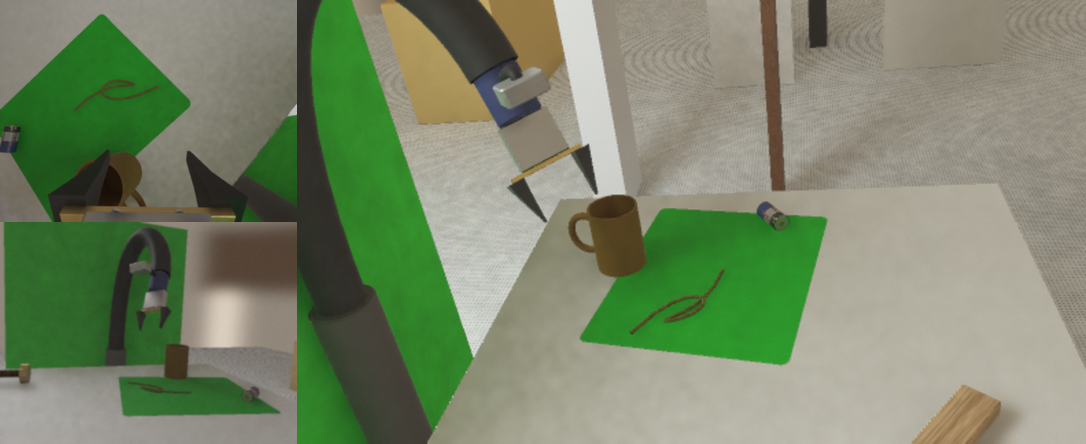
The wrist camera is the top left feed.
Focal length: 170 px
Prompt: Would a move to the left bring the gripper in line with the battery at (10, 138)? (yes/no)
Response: yes

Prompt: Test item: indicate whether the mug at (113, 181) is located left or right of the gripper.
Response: Left for the mug at (113, 181).

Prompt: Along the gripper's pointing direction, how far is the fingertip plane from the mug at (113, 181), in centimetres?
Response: Roughly 9.9 centimetres.

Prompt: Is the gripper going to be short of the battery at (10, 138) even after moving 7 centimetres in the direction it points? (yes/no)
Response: yes

